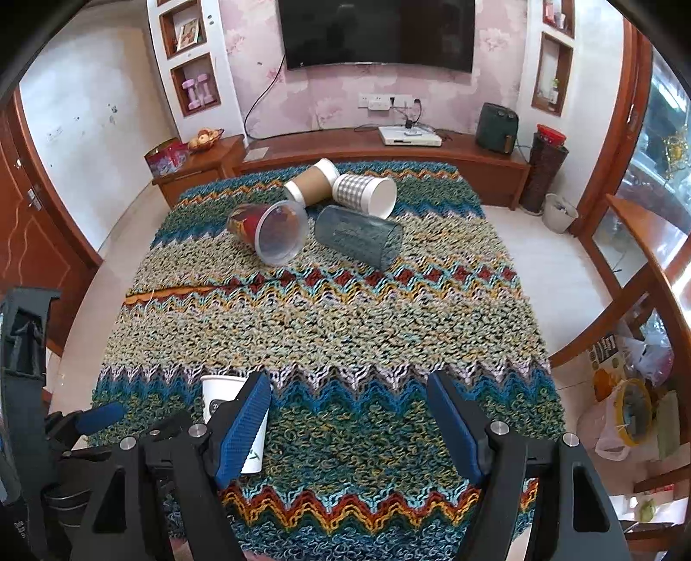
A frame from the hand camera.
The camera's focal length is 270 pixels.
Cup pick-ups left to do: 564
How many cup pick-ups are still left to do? 564 pick-ups
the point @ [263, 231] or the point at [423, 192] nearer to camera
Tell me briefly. Looks like the point @ [263, 231].
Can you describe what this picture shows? Several cups lie and stand on a colourful knitted cloth in a living room, with a gripper's fingers in the foreground and a television on the far wall.
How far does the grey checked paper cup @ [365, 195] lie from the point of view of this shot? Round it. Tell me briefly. Roughly 36 cm from the viewpoint.
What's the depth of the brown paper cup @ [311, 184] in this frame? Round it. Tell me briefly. Estimated at 40 cm.
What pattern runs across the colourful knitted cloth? Wavy zigzag stripes
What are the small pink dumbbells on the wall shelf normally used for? They are used for exercise and building strength.
